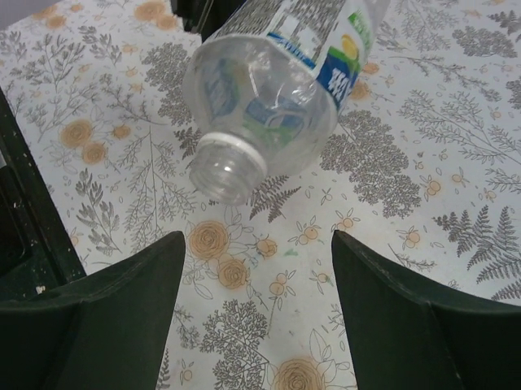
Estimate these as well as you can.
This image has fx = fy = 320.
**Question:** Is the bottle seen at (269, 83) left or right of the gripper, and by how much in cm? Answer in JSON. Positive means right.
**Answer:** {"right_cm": 0.4}

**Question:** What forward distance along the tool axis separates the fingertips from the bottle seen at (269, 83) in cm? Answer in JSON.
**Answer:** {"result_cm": 3.5}

